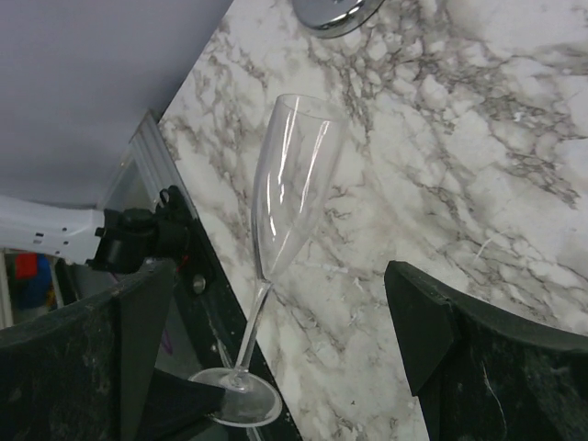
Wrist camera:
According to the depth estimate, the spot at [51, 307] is 2281mm from the camera.
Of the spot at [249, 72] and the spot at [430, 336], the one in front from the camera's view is the spot at [430, 336].
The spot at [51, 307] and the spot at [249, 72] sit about 2415mm from each other.
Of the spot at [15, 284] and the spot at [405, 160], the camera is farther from the spot at [15, 284].
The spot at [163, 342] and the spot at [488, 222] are 539mm apart.
